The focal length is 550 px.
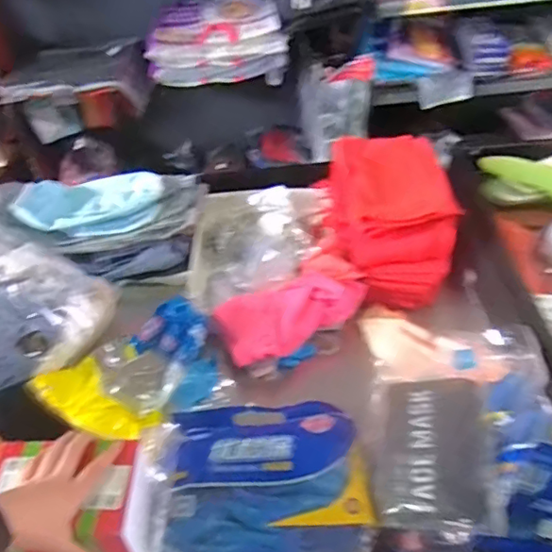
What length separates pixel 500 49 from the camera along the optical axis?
175.8 centimetres

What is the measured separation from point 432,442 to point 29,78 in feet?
5.88

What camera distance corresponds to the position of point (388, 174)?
1020 millimetres

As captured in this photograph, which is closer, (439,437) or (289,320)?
(439,437)

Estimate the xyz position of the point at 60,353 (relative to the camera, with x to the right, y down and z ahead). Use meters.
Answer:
(-0.327, 0.118, 0.801)

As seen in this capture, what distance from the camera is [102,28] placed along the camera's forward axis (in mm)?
1872

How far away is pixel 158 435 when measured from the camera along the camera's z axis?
66.8 centimetres

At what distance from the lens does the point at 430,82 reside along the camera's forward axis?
5.733ft

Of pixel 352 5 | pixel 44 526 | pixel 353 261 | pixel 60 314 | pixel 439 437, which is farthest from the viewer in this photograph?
pixel 352 5

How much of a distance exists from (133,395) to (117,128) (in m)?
1.61

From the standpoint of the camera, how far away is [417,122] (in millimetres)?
1873

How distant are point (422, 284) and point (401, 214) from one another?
0.12 meters

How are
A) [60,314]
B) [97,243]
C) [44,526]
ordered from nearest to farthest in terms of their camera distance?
[44,526], [60,314], [97,243]

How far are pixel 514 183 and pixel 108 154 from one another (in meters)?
1.62

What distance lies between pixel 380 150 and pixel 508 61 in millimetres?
926

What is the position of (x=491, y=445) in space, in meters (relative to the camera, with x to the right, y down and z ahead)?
(0.234, 0.189, 0.619)

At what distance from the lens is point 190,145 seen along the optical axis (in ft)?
7.42

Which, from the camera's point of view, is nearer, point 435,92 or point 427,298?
point 427,298

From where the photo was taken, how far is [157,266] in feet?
3.49

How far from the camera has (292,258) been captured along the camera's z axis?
3.326ft

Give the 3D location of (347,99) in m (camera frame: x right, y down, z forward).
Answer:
(0.207, -0.528, 1.756)

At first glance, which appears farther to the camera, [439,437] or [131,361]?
[131,361]

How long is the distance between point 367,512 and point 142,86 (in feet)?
5.41
